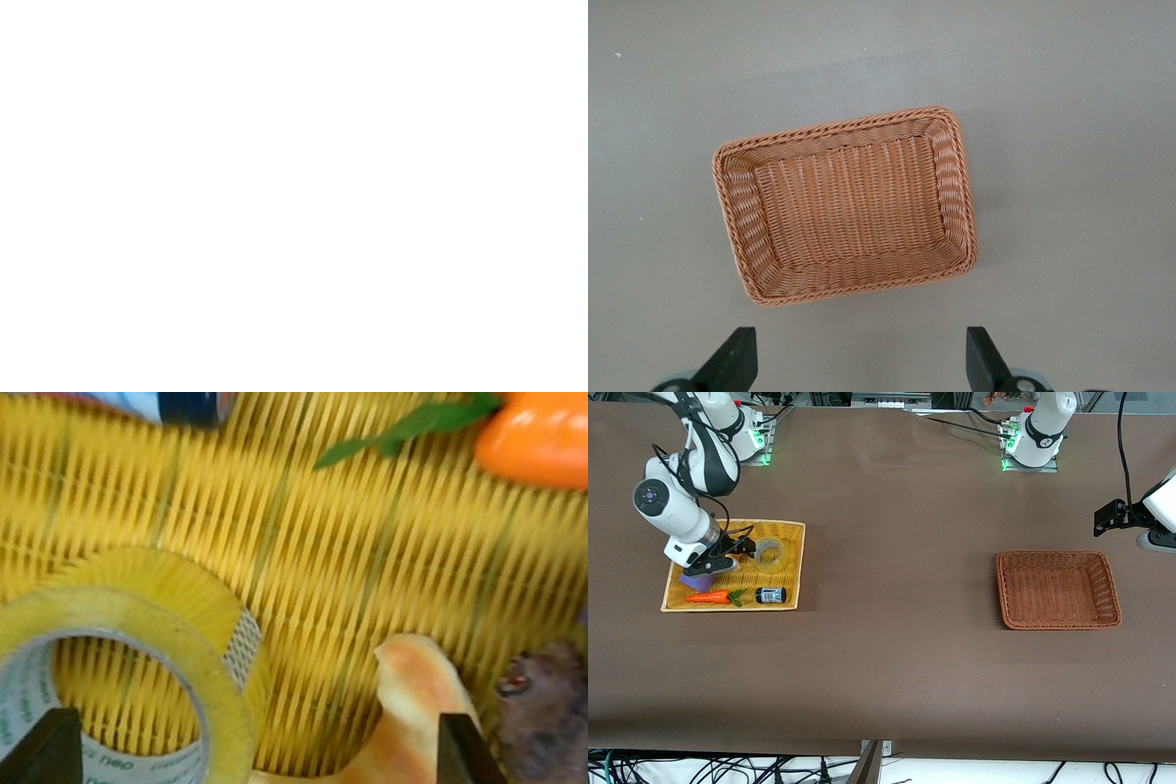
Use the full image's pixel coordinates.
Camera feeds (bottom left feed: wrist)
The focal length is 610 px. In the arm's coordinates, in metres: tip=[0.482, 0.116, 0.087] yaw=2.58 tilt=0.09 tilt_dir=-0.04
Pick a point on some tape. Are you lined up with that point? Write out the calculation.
Tape: pixel (99, 709)
Where the gripper would land: (291, 622)
Gap right in the picture ≈ -0.084 m
Gap up in the picture ≈ -0.043 m
Picture right, in the arm's axes = (cos(yaw), sin(yaw)) = (cos(2.58), sin(2.58)) = (-0.846, 0.533)
Picture up, in the arm's axes = (-sin(yaw), cos(yaw)) = (-0.533, -0.846)
Move = gap right * picture right + gap up * picture up = -0.084 * (-0.846, 0.533) + (-0.043) * (-0.533, -0.846) = (0.094, -0.008) m
New position = tip + move = (0.482, 0.116) + (0.094, -0.008) = (0.576, 0.108) m
Distance to move = sqrt(0.094^2 + (-0.008)^2) = 0.094 m
Lined up (within 0.02 m)? 0.094 >= 0.02, so no
